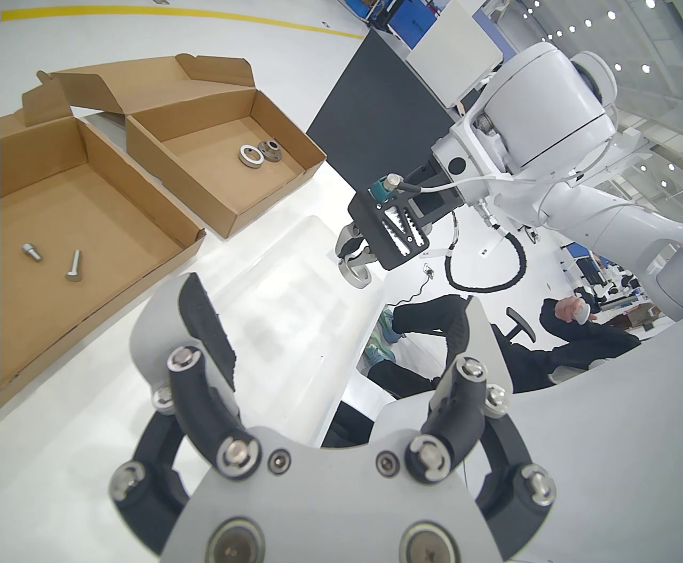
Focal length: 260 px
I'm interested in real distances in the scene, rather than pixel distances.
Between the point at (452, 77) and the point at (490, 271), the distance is 116.0 inches.
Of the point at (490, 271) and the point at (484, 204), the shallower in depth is the point at (484, 204).
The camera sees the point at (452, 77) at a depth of 35.8 inches.
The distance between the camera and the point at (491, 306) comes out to 111.0 inches.
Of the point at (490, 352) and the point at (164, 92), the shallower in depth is the point at (490, 352).
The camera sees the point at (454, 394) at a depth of 3.1 inches.
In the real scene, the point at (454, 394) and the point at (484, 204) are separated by 9.4 inches, point to point.
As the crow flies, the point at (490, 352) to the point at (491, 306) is 127.0 inches.
